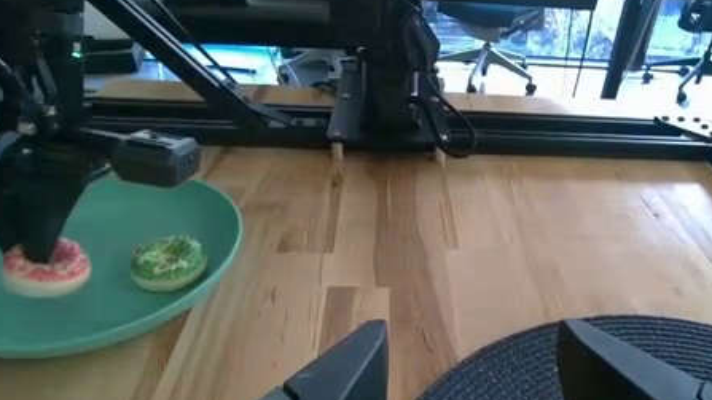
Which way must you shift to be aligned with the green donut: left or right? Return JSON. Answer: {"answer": "left"}
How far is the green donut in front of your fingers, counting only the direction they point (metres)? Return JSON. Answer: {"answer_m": 0.231}
